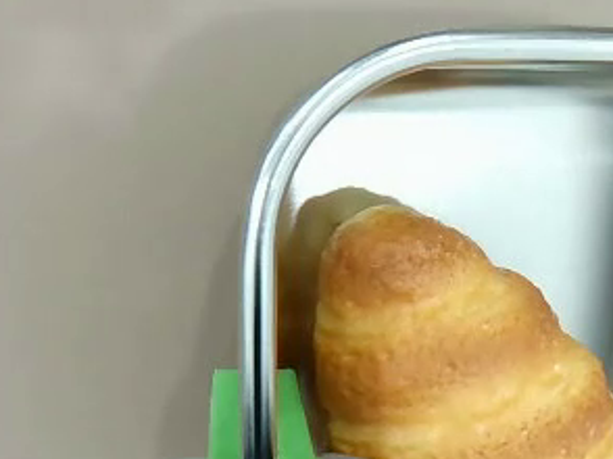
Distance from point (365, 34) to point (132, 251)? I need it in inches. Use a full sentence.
The vector from point (132, 251) to point (365, 34) has a length of 3.0 in.

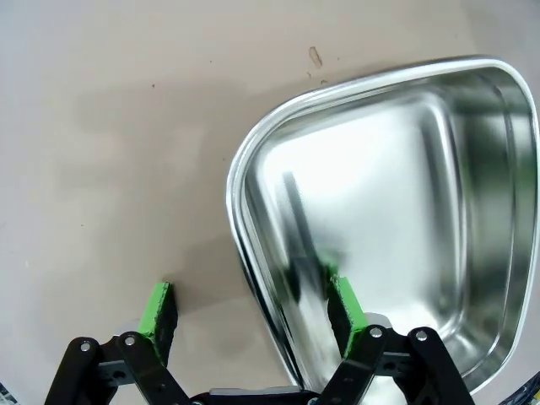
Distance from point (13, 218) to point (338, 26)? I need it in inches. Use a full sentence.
The vector from point (338, 26) to point (13, 218) has a length of 7.5 in.

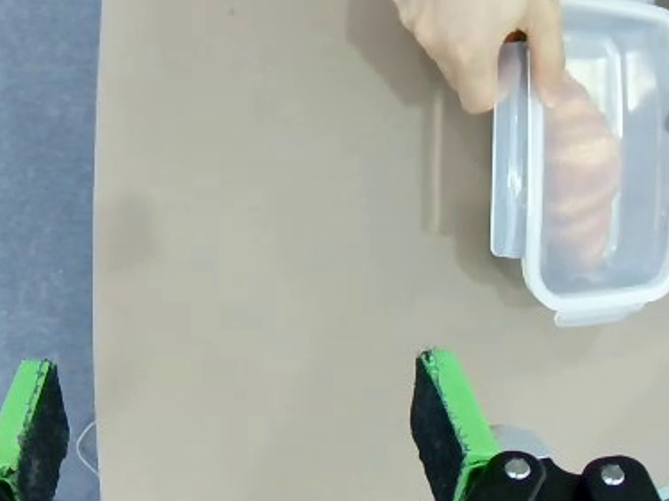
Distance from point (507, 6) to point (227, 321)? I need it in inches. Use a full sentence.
The vector from point (227, 321) to point (507, 6) has a length of 9.7 in.

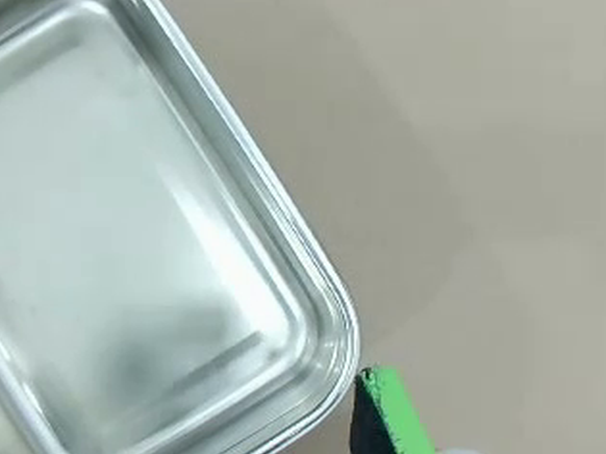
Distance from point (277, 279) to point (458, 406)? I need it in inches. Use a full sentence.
The vector from point (458, 406) to point (277, 279) has a length of 3.3 in.

